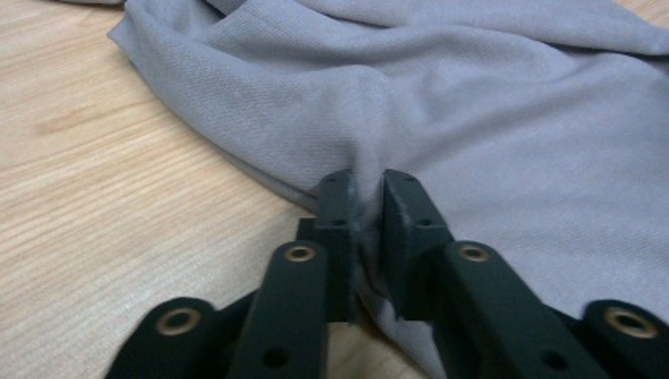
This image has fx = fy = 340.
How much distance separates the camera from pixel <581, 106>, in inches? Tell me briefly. Around 5.7 inches.
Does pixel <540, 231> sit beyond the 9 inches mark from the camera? no
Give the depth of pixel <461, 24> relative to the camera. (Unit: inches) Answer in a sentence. It's 6.5 inches away.
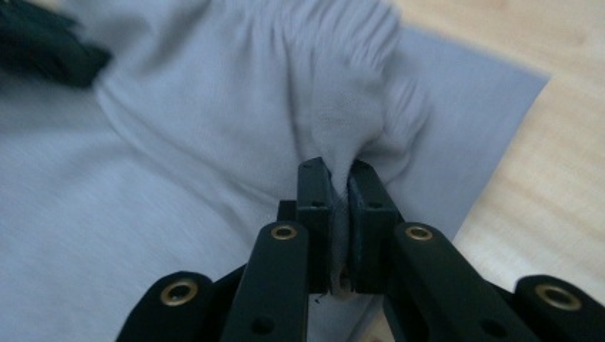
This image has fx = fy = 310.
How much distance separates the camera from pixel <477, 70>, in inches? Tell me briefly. Around 5.3 inches.
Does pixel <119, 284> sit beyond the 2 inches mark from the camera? yes
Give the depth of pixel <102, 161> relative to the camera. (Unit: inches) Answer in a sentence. It's 5.0 inches away.
